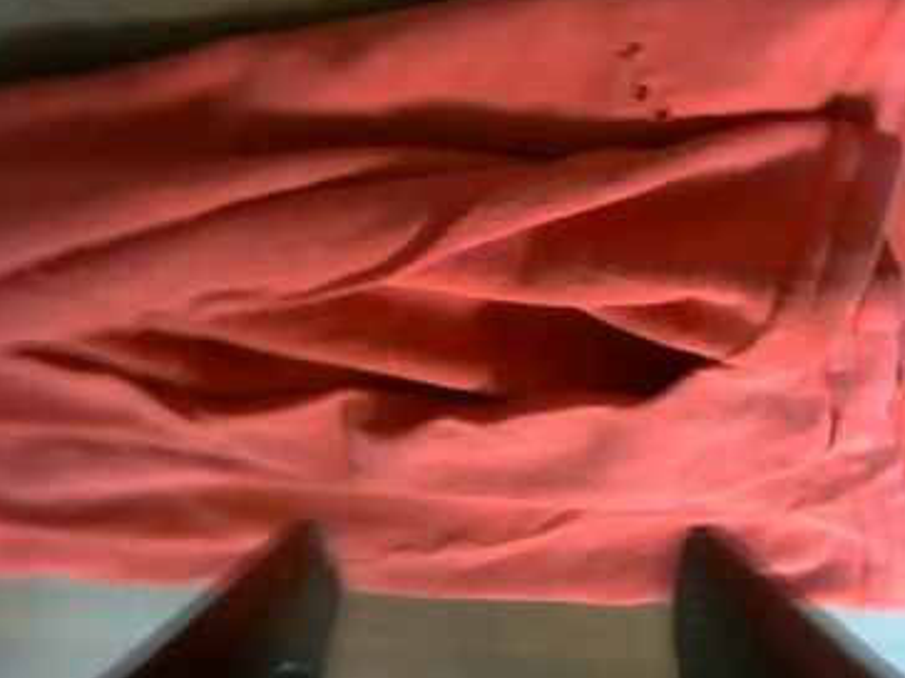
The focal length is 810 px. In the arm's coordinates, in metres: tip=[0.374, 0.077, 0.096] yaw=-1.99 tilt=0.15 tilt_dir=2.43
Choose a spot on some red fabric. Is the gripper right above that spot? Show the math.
Red fabric: at (483, 279)
Spot straight below the gripper: (519, 228)
Offset right in the image ≈ -0.007 m
Offset up in the image ≈ -0.013 m
Image right, in the arm's axes = (cos(yaw), sin(yaw)) = (cos(-1.99), sin(-1.99)) = (-0.407, -0.913)
Image up, in the arm's axes = (-sin(yaw), cos(yaw)) = (0.913, -0.407)
Move = offset right × image right + offset up × image up = -0.007 × (-0.407, -0.913) + (-0.013) × (0.913, -0.407) = (-0.009, 0.012) m
New position = tip + move = (0.374, 0.077) + (-0.009, 0.012) = (0.365, 0.089) m
Length of the move = √((-0.009)² + 0.012²) = 0.015 m
Lined up (within 0.02 m)? 0.015 < 0.02, so yes
